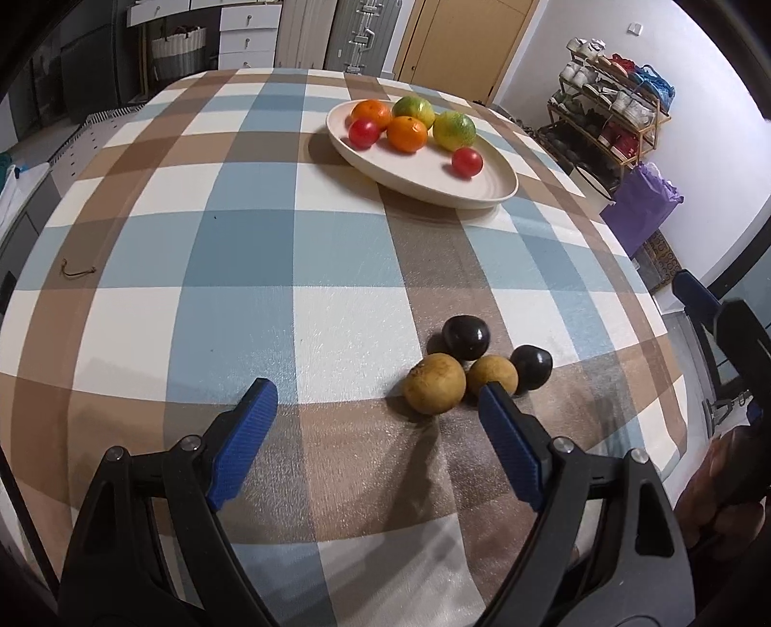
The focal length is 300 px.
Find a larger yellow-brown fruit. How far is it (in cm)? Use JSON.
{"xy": [434, 386], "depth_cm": 12.4}
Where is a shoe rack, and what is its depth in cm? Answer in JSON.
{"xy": [568, 90], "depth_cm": 122.4}
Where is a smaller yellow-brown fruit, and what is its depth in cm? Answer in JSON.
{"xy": [488, 369], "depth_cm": 13.9}
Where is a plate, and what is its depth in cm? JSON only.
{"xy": [424, 175], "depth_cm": 25.9}
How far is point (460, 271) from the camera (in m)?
0.203
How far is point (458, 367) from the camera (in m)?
0.131
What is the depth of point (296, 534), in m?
0.094
